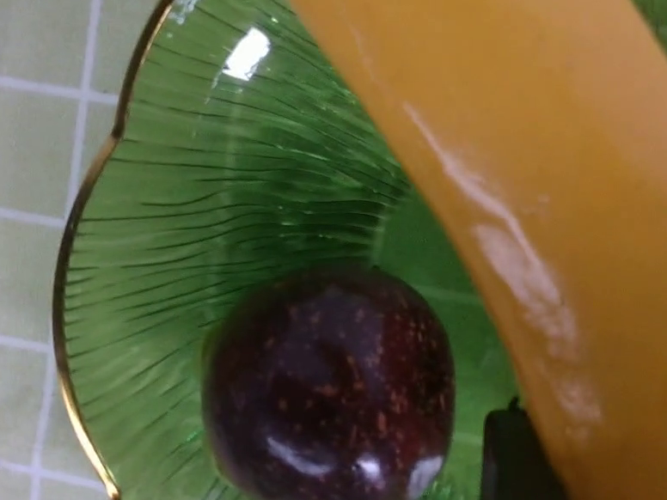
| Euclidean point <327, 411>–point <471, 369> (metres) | 0.07 |
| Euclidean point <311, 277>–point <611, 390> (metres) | 0.10 |
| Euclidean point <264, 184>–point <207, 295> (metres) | 0.04 |
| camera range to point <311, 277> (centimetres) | 18 |
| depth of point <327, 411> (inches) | 6 |
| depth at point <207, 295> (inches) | 9 |
